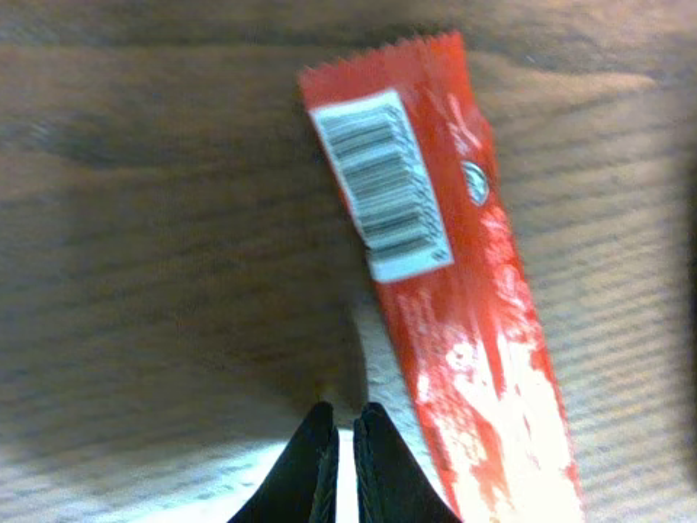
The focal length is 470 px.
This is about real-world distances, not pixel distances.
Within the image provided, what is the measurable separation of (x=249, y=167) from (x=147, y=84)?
0.022m

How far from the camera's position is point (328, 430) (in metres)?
0.083

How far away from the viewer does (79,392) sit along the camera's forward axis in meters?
0.089

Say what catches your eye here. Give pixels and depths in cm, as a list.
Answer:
- barcode (382, 180): 8.4 cm
- packet (469, 320): 8.7 cm
- tabletop (93, 262): 8.5 cm

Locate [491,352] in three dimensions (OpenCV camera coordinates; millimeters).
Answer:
(27, 17, 89)

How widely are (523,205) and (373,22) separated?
1.87 inches

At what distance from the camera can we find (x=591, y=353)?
11.0 centimetres

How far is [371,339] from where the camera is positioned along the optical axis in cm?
9.9

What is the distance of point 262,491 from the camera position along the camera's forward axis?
0.061 m

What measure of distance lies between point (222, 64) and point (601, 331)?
0.100 meters

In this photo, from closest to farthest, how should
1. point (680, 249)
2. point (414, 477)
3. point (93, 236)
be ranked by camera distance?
point (414, 477) < point (93, 236) < point (680, 249)

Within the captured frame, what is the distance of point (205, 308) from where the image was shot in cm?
9.1

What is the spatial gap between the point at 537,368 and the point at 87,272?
0.287 ft

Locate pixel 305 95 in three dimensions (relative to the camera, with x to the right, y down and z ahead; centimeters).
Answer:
(-0.8, -3.0, 8.4)

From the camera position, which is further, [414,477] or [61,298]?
[61,298]

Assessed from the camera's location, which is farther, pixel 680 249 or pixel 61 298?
pixel 680 249

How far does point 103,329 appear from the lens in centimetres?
8.8

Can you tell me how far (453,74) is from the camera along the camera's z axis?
0.087 metres
